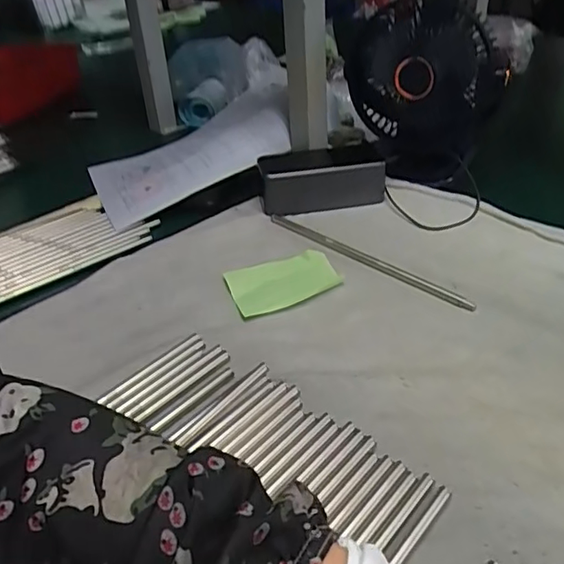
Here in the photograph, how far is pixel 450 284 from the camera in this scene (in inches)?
18.41

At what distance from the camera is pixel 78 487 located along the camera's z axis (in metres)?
0.22

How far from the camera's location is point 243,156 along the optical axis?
63.0 cm

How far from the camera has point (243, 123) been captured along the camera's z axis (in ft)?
2.25

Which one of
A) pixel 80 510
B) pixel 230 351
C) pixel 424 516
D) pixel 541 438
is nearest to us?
pixel 80 510

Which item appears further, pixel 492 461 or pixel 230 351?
pixel 230 351

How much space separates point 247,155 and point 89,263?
0.22 m

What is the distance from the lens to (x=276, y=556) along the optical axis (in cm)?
20.7

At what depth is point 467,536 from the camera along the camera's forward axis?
0.29m

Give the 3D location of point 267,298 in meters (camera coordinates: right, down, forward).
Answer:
(-0.012, 0.014, 0.458)

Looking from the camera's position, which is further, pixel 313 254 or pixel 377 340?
pixel 313 254

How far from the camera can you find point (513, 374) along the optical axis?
15.14 inches

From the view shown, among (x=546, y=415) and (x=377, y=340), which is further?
(x=377, y=340)

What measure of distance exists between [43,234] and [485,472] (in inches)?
19.30

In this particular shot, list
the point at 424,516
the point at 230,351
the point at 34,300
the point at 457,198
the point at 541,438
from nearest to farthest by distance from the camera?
the point at 424,516 → the point at 541,438 → the point at 230,351 → the point at 34,300 → the point at 457,198

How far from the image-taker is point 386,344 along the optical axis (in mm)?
414

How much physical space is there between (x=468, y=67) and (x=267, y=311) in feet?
1.12

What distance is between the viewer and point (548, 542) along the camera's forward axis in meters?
0.28

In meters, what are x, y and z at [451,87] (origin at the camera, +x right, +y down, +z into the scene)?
(0.176, -0.203, 0.572)

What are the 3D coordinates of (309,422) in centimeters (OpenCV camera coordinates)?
(1.8, 9.0, 35.1)

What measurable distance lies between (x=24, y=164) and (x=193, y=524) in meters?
0.68

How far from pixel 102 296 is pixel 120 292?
0.050ft

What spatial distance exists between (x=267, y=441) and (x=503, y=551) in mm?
142
